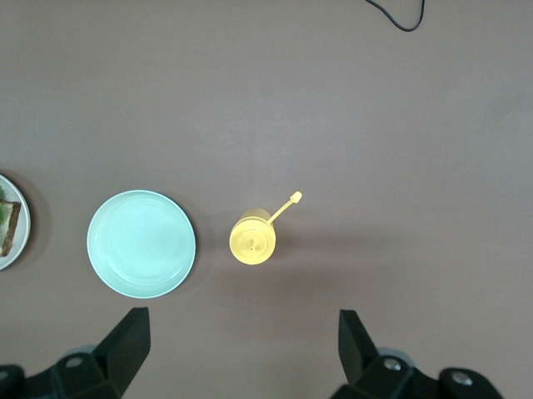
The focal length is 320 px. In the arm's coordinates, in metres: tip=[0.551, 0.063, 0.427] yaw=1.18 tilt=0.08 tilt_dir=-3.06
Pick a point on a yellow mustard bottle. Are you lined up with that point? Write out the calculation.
Yellow mustard bottle: pixel (252, 241)
Where the gripper would land: (265, 236)
Error right in the picture ≈ -0.017 m
Error up in the picture ≈ -0.006 m
Picture right, in the arm's axes = (cos(yaw), sin(yaw)) = (cos(1.18), sin(1.18)) = (0.381, 0.925)
Picture up, in the arm's axes = (-sin(yaw), cos(yaw)) = (-0.925, 0.381)
Move = error right × picture right + error up × picture up = -0.017 × (0.381, 0.925) + (-0.006) × (-0.925, 0.381) = (-0.001, -0.018) m
Target = tip + move = (0.551, 0.063) + (-0.001, -0.018) = (0.550, 0.045) m
Length of the move = √((-0.001)² + (-0.018)²) = 0.018 m
Lined up (within 0.02 m)? 0.018 < 0.02, so yes
